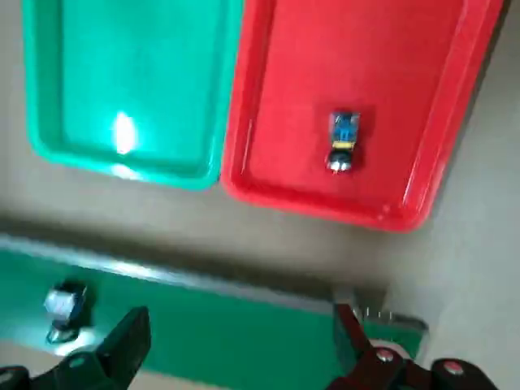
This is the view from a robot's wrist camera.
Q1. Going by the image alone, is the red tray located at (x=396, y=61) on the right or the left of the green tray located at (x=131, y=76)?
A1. Right.

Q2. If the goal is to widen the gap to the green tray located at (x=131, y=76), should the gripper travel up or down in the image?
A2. Down.

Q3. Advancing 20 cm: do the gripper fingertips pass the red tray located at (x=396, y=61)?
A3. Nope.

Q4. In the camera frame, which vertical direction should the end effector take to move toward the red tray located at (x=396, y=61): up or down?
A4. Up.

